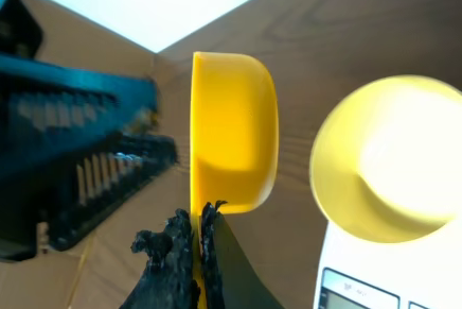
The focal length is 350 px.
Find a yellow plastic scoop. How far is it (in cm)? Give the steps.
Location: (234, 102)
Endpoints: (234, 54), (234, 212)
Apparent size = 212 - 54 = 158 px
Actual size ≈ 5.6 cm
Depth = focal length * actual size / apparent size = 350 * 5.6 / 158 = 12.4 cm
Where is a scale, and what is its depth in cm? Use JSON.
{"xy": [458, 271], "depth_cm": 21.8}
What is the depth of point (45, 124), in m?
0.13
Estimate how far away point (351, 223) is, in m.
0.24
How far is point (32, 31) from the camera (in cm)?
19.7
